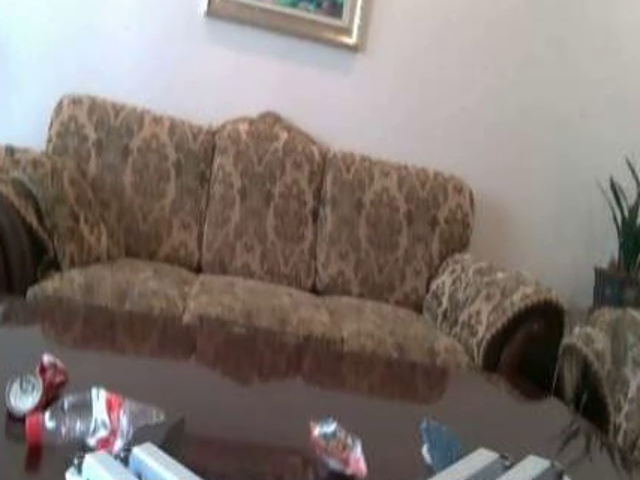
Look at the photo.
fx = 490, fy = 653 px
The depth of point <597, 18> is 280cm.
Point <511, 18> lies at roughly 272cm from the camera.
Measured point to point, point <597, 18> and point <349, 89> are 137cm apart.
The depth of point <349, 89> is 261cm.
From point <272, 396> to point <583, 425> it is 78cm.
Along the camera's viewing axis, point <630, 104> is 288cm out.
